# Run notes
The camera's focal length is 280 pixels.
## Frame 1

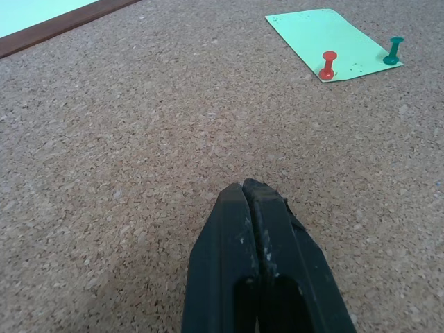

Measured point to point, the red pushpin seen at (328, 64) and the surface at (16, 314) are 0.165 m apart.
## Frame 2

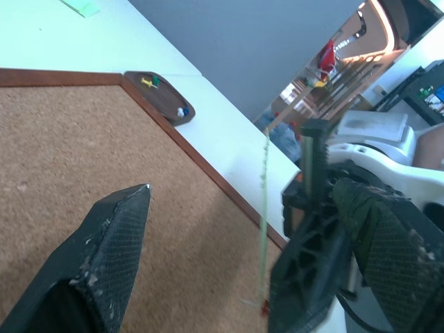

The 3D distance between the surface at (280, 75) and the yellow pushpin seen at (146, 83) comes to 0.567 m.
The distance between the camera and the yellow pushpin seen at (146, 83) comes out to 0.350 m.
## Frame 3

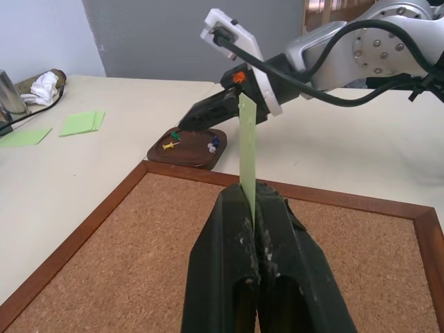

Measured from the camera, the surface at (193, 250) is 0.067 m away.
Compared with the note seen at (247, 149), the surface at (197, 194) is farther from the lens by 0.185 m.
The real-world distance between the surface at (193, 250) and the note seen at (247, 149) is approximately 0.037 m.
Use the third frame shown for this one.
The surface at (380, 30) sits 0.211 m from the camera.
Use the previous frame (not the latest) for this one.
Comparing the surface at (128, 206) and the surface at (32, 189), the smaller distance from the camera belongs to the surface at (128, 206).
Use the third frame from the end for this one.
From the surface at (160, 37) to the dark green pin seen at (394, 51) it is 0.138 m.
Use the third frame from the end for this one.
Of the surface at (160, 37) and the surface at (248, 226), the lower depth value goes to the surface at (248, 226).
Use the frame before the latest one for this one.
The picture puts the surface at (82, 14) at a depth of 0.386 m.
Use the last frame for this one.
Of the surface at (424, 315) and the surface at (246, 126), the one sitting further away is the surface at (424, 315).
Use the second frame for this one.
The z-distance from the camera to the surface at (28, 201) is 0.145 m.
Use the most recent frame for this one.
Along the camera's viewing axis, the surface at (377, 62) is 0.227 m out.
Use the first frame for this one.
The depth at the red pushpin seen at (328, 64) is 0.141 m.
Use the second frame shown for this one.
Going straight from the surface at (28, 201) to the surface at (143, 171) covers 0.090 m.
